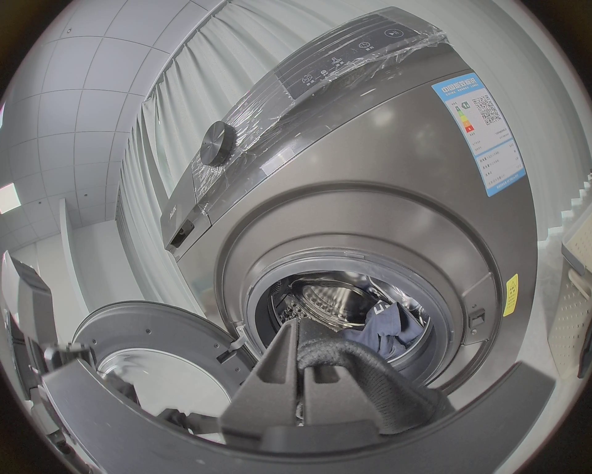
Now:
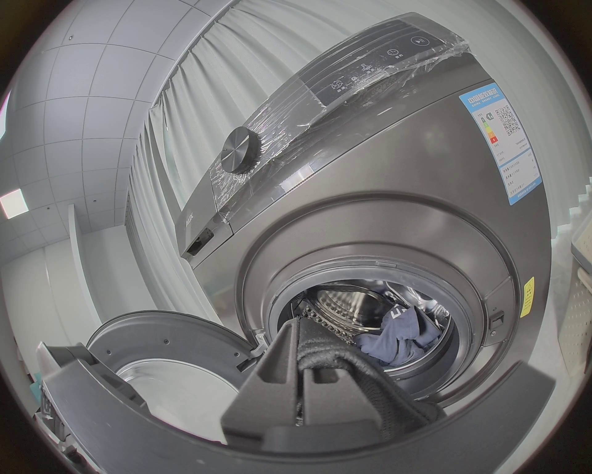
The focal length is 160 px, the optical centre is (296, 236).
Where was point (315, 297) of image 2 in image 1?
[300, 292]
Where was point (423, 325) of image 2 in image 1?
[405, 322]
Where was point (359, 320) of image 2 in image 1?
[344, 316]
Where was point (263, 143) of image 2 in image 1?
[238, 137]
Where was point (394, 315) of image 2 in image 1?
[377, 311]
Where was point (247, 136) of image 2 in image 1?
[223, 130]
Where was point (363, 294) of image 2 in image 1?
[348, 290]
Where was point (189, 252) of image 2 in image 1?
[172, 244]
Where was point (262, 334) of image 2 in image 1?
[242, 326]
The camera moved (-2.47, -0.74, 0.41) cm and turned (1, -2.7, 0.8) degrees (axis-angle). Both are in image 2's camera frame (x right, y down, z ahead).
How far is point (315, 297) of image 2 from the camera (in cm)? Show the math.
Same point in image 1: (300, 292)
Lens distortion: small
Corrected for the turn = (300, 292) rotated by (-1, 2.7, -0.8) degrees = (308, 295)
Disparity in x = 308 - 315 = -7 px, too small to triangulate
Depth ~ 56.8 cm
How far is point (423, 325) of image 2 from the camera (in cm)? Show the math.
Same point in image 1: (405, 322)
Lens distortion: too large to triangulate
Depth ~ 28.9 cm
